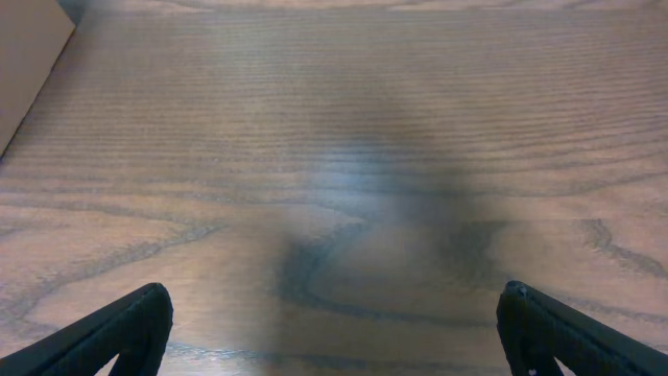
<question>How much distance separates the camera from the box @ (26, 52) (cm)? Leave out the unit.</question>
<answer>21.8</answer>
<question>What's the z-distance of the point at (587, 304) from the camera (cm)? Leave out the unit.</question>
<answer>17.0</answer>
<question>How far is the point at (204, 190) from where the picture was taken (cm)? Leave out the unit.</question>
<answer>19.7</answer>
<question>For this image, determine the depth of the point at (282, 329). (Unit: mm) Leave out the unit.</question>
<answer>165</answer>
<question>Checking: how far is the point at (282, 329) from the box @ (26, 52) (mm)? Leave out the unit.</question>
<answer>240</answer>
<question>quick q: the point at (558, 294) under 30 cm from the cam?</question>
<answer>yes</answer>
